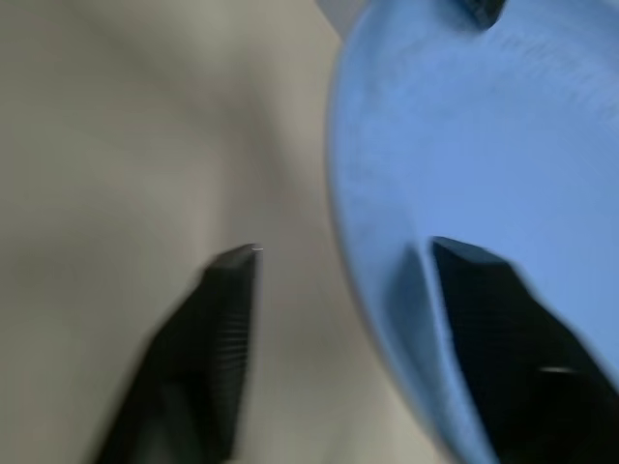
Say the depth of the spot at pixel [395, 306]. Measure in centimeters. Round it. Maybe 9 centimeters.
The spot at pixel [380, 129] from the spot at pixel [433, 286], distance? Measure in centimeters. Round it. It's about 5 centimeters.
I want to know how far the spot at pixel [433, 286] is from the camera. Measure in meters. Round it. 0.10 meters from the camera.
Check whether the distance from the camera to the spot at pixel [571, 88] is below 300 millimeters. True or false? true
